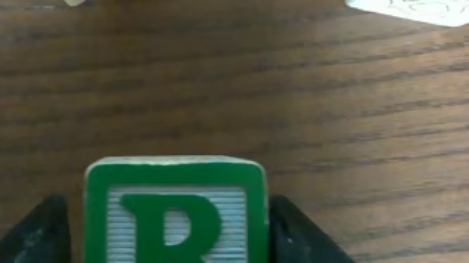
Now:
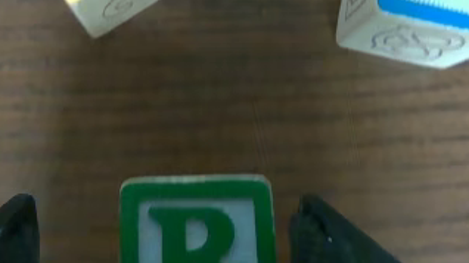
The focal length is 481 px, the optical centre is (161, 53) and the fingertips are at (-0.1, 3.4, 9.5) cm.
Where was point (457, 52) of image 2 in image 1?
out of view
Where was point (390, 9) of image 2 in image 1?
out of view
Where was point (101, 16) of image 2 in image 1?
out of view
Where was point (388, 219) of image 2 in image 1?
[405, 190]
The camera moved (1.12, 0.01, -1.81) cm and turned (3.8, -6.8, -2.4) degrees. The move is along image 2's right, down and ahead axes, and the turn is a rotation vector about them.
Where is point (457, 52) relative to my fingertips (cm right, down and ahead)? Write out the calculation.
Match in image 1: out of view, so can't triangulate
Depth ≈ 11.2 cm
Right of the camera = (x - centre x) × depth / focal length = (457 - 161) × 11.2 / 481 = 6.9 cm
Down from the camera = (y - centre y) × depth / focal length = (52 - 53) × 11.2 / 481 = 0.0 cm
From the fingertips = (right, down, depth) - fingertips = (6.9, 0.0, 11.2) - (-0.1, 3.4, 9.5) = (7.0, -3.4, 1.7) cm
Is that point where the fingertips would close? no
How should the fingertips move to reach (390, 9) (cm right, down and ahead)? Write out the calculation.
Match in image 1: out of view, so can't triangulate
Depth ≈ 10.1 cm
Right of the camera = (x - centre x) × depth / focal length = (390 - 161) × 10.1 / 481 = 4.8 cm
Down from the camera = (y - centre y) × depth / focal length = (9 - 53) × 10.1 / 481 = -0.9 cm
From the fingertips = (right, down, depth) - fingertips = (4.8, -0.9, 10.1) - (-0.1, 3.4, 9.5) = (4.9, -4.3, 0.6) cm
Is that point where the fingertips would close? no
